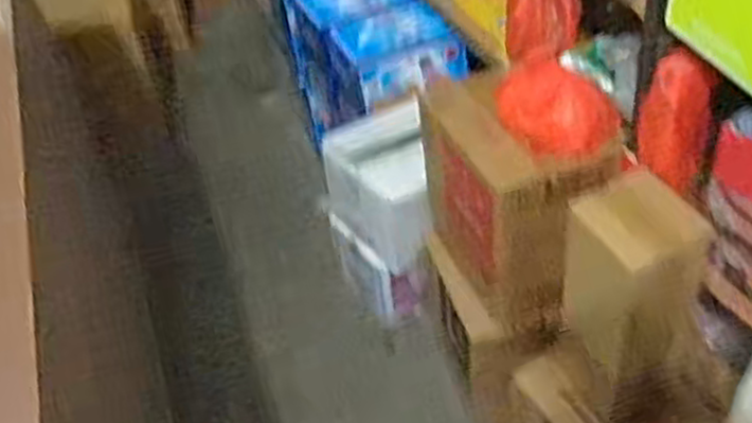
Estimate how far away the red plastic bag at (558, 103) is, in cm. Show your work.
Opposite edges: (495, 110), (618, 110)
Actual span: about 18.6 cm
Span in the image = 618 - 495 = 123 px
Focal length: about 820 px
Distance from the camera = focal length * actual span / span in the image = 820 * 18.6 / 123 = 124.0 cm
